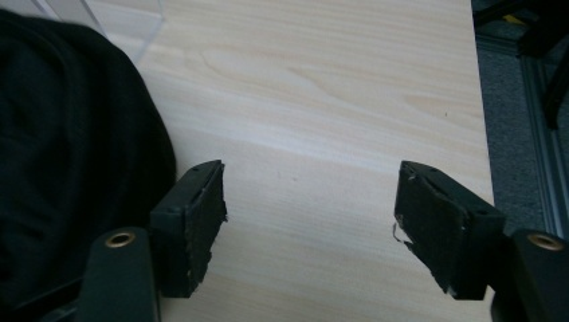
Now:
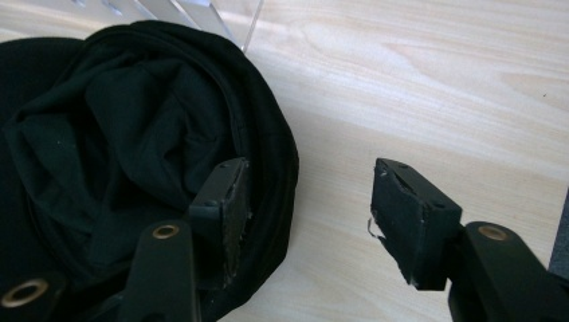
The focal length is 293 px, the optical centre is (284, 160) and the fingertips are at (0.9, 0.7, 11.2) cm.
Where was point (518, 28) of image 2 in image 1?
[409, 61]
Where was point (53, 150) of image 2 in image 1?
out of view
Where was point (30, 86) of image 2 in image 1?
out of view
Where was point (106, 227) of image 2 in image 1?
out of view
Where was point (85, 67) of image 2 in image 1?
out of view
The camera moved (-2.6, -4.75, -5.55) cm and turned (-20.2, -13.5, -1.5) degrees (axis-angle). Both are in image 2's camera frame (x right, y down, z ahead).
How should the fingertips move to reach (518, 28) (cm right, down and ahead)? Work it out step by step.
Match in image 1: (409, 61)
Lens distortion: small
Without the rotation = (409, 61) rotated by (20.2, 13.5, 1.5) degrees = (553, -103)
Disparity in y = -103 − 28 = -131 px
Pixels from centre = -103 − 160 = -263 px
Depth = (focal length × move down − pixels from centre × move ahead) ÷ disparity = (293 × (-4.75) − (-263) × (-5.55)) ÷ (-131) = (-1391.75 − 1459.65) ÷ (-131) = -2851.4 ÷ (-131) = 21.8 cm
Right of the camera ≈ 17.7 cm
Down from the camera ≈ -9.9 cm
From the fingertips = (right, down, depth) − fingertips = (17.7, -9.9, 21.8) − (0.9, 0.7, 11.2) = (16.8, -10.6, 10.6) cm
Between the fingers? no
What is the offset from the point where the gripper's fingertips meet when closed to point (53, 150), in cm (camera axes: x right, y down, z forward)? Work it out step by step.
Match in image 1: out of view, so can't triangulate
Estimated depth ≈ 21.3 cm
Right of the camera ≈ -17.0 cm
Down from the camera ≈ -0.7 cm
From the fingertips = (right, down, depth) − fingertips = (-17.0, -0.7, 21.3) − (0.9, 0.7, 11.2) = (-17.9, -1.4, 10.1) cm
Between the fingers? no
